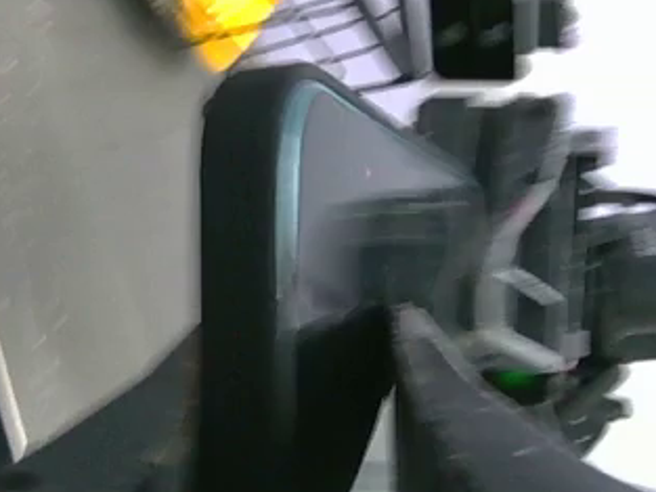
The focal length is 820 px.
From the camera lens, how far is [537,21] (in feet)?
1.07

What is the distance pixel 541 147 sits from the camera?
29.2cm

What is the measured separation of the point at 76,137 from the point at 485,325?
28.6 cm

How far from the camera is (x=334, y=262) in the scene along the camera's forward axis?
11.6cm

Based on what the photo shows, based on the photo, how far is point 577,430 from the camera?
0.41 meters

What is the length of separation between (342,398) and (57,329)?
30.6cm

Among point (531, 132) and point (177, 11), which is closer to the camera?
point (531, 132)

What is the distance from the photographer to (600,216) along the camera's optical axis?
377 mm

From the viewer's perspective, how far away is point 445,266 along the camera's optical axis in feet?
0.65

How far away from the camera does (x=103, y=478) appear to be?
7.5 centimetres

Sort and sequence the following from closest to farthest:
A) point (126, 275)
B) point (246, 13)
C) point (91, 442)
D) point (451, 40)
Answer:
point (91, 442), point (451, 40), point (126, 275), point (246, 13)

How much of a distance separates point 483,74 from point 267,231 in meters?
0.27

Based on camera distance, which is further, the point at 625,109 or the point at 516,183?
the point at 625,109

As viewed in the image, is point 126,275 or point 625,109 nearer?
point 126,275

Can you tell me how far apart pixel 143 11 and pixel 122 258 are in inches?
7.05

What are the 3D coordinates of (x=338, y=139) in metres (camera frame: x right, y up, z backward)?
(0.001, 0.015, -0.117)

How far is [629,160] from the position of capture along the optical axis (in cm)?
72.3

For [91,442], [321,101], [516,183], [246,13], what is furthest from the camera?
[246,13]

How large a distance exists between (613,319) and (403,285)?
0.796 feet

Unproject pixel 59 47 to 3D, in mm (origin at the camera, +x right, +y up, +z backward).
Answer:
(-145, 108, -435)

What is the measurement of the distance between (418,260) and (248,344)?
0.268 feet

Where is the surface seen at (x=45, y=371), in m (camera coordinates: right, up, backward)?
(-0.131, -0.058, -0.377)

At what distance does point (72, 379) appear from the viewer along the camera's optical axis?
1.296ft
